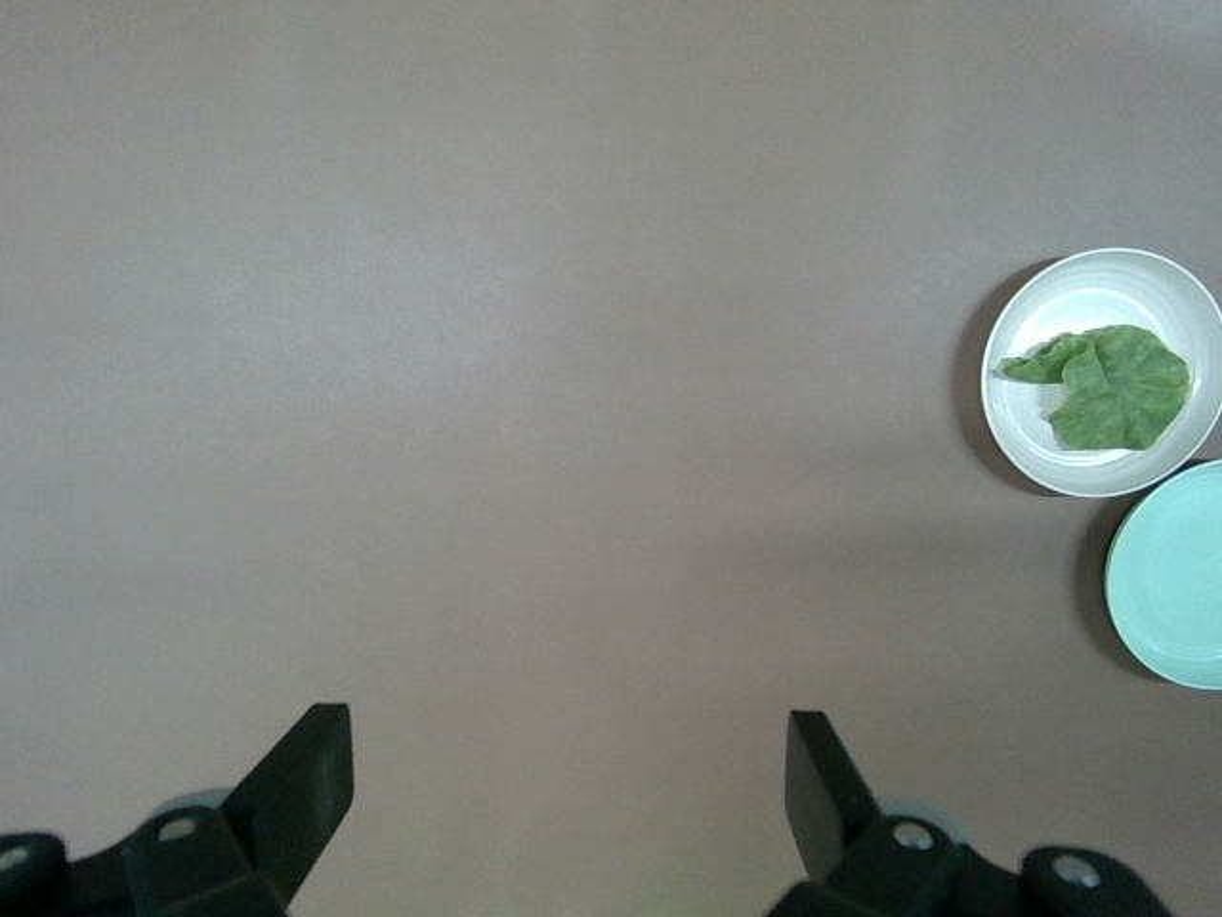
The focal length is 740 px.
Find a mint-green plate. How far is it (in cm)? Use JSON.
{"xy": [1175, 575], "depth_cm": 62.4}
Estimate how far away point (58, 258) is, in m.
0.610
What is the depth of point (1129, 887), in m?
0.093
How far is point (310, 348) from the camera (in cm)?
61.8
